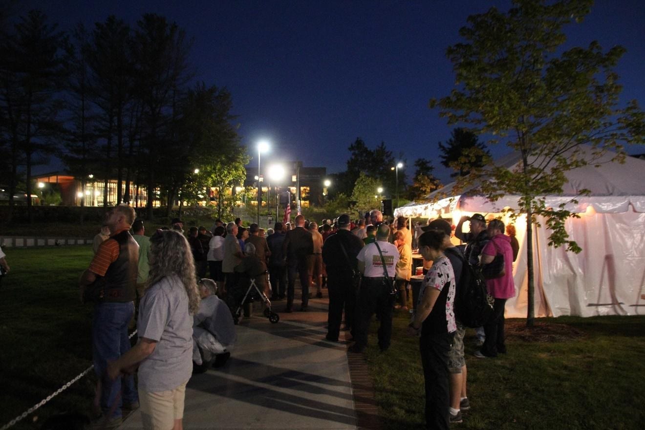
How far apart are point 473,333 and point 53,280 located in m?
12.3

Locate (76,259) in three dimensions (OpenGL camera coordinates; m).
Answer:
(-10.63, -1.91, -20.92)

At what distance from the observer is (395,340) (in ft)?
26.0

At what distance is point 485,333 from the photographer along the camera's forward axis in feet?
23.1

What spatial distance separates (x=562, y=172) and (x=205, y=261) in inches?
343

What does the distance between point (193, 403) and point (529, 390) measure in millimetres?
3773

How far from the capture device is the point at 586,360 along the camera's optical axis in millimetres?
6707

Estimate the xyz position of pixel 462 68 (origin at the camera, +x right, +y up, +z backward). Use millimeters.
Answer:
(2440, 2551, -8422)

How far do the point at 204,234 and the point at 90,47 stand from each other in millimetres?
31003

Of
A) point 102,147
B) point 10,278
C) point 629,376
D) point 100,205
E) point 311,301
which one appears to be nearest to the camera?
point 629,376

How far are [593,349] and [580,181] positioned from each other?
3.99 meters

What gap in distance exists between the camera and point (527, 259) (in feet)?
29.7

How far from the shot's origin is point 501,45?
27.8ft

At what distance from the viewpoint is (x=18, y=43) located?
116ft

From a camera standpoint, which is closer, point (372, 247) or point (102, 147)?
point (372, 247)

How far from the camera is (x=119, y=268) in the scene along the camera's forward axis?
434 centimetres

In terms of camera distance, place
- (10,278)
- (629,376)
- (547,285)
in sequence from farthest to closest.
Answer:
(10,278) → (547,285) → (629,376)

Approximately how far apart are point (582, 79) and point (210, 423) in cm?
760

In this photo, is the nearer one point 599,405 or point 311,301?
point 599,405

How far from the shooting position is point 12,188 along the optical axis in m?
36.1

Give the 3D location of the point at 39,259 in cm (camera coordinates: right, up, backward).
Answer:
(-1207, -189, -2062)

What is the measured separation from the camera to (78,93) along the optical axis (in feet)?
126

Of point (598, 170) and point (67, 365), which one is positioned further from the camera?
point (598, 170)
